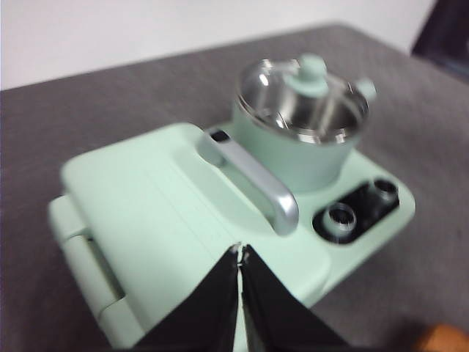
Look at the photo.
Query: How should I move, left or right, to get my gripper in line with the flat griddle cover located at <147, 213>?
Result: Left
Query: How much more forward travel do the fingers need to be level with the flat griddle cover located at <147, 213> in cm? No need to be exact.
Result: ~18 cm
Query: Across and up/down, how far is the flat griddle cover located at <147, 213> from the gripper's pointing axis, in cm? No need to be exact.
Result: 9 cm left; 7 cm down
